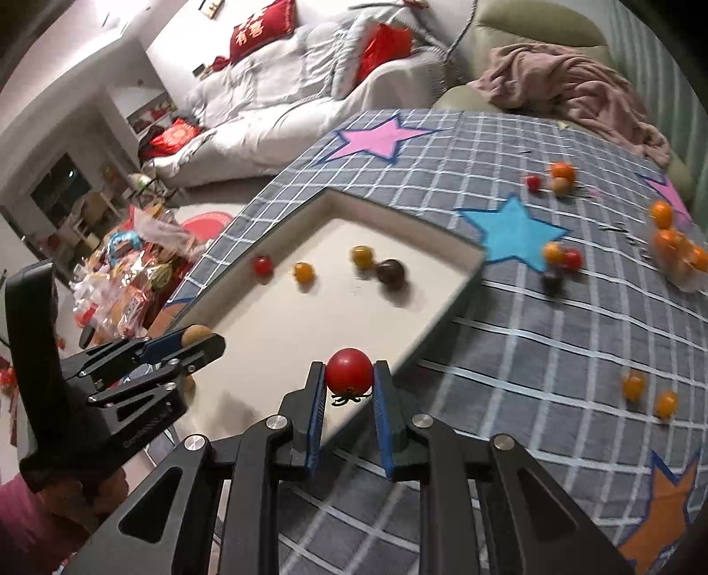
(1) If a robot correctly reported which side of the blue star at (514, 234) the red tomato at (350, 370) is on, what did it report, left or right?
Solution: left
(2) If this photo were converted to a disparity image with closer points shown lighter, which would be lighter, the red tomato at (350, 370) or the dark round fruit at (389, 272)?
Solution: the red tomato
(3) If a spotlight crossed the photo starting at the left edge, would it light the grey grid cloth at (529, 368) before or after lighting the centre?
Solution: after
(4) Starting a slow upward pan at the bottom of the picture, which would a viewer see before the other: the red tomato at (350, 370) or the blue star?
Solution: the red tomato
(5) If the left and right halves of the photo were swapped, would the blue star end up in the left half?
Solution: yes
